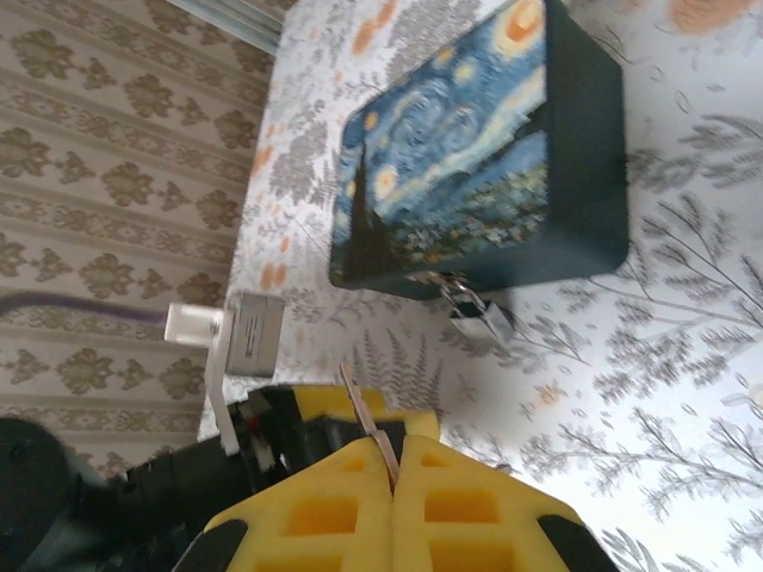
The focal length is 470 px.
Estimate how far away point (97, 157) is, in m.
0.672
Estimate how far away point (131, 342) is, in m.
0.704
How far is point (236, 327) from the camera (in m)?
0.224
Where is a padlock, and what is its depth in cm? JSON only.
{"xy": [477, 312], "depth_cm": 26.9}
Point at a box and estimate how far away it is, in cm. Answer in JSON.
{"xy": [477, 155], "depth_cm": 22.5}
